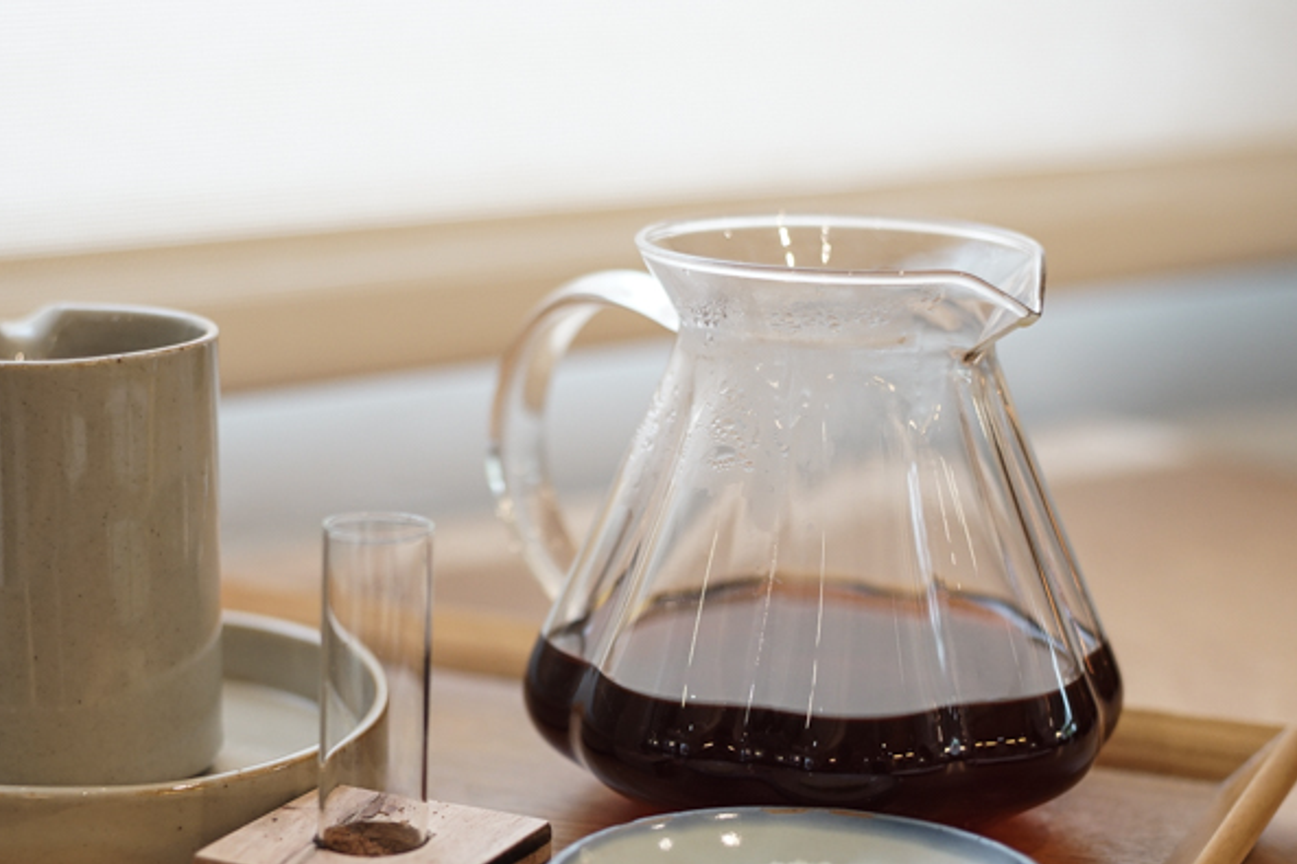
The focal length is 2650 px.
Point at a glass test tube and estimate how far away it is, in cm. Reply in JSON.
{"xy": [372, 681], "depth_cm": 54.0}
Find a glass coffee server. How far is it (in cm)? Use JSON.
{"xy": [812, 532], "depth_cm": 53.2}
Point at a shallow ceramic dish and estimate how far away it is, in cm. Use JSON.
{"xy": [44, 823], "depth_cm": 51.0}
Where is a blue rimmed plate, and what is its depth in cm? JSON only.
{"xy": [869, 845], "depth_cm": 49.8}
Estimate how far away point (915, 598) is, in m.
0.534
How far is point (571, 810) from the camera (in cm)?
57.6
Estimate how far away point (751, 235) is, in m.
0.584
